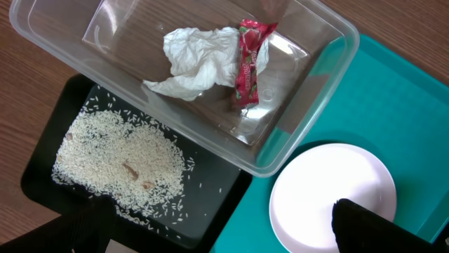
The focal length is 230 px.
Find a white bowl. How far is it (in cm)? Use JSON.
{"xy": [335, 172], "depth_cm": 34.0}
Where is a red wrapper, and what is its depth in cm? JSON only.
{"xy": [255, 30], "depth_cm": 29.9}
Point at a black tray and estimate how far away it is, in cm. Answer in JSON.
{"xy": [215, 173], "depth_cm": 34.2}
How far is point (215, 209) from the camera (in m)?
0.350
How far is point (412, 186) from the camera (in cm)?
35.1
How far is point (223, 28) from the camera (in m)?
0.301
